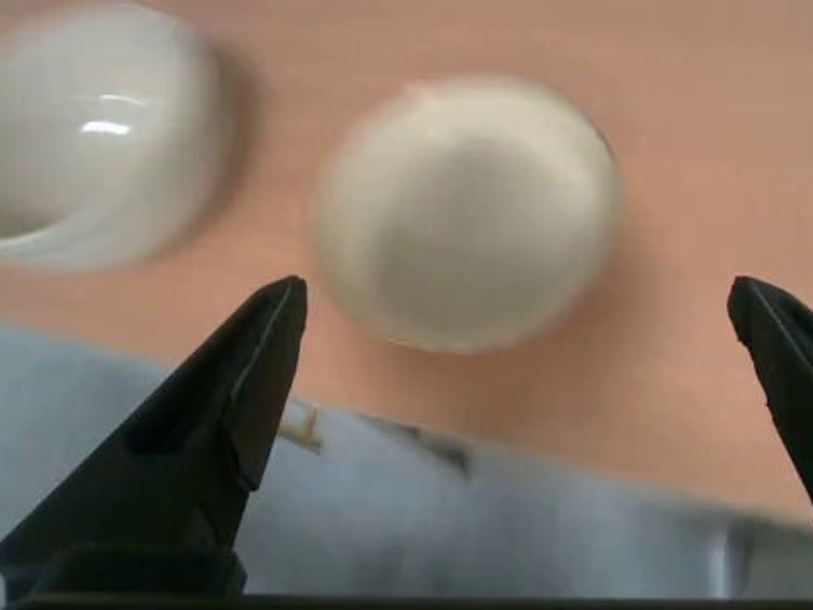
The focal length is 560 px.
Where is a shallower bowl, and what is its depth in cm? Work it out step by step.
Pixel: (468, 214)
Edge pixels: (314, 215), (620, 215)
Size in the image = 620 − 314 = 306 px
True size ≈ 14.3 cm
Distance from the camera = focal length × true size / size in the image = 560 × 14.3 / 306 = 26.2 cm
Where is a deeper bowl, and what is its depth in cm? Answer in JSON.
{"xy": [66, 138], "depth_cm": 31.0}
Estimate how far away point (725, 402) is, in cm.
21.4
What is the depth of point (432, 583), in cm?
92.7
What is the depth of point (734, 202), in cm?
25.5
